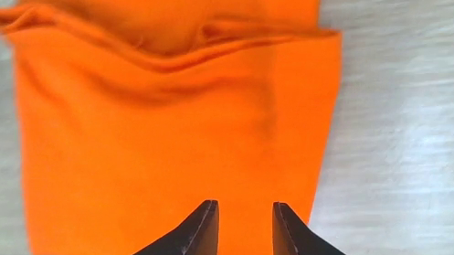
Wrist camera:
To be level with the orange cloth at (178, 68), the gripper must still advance 0.11 metres.
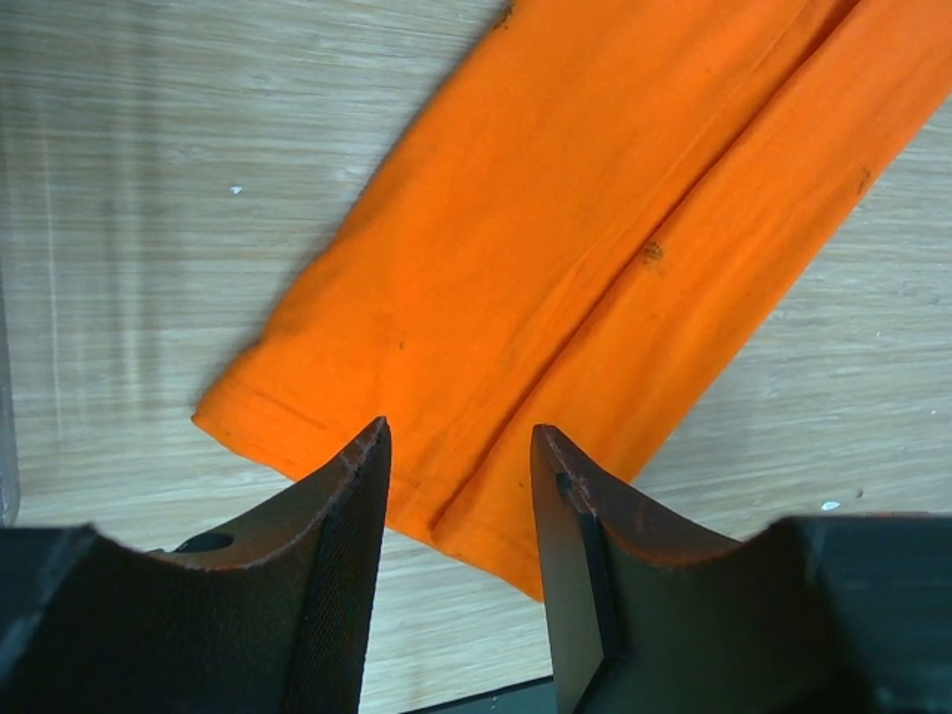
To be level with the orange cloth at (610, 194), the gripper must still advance 0.16 metres.
